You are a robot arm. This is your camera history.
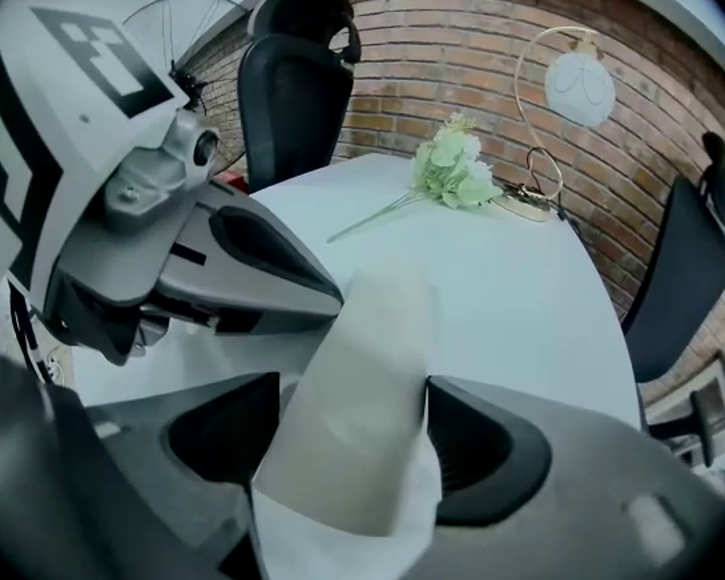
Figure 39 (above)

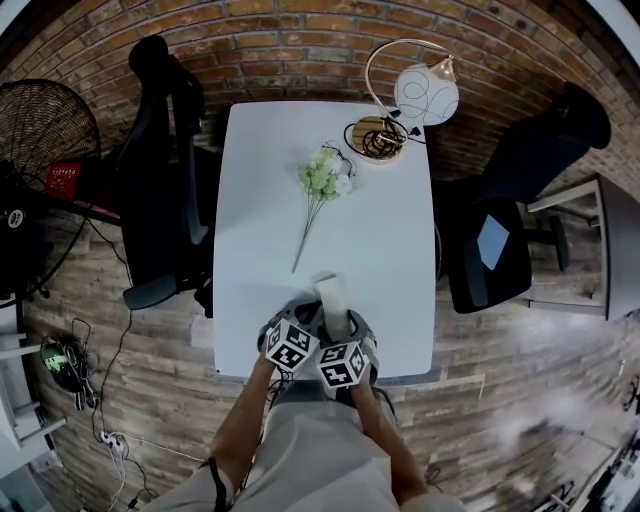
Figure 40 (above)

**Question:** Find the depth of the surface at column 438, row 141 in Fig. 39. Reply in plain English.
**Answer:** Approximately 284 mm.

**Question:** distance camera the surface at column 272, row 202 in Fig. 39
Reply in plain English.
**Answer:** The camera is 288 mm from the surface at column 272, row 202 in Fig. 39.

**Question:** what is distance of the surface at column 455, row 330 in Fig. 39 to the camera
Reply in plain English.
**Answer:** The depth is 153 mm.

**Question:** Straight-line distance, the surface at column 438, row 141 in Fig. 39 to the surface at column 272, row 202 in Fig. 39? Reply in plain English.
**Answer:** They're about 296 mm apart.

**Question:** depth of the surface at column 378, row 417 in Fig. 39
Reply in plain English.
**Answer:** Close to 90 mm.

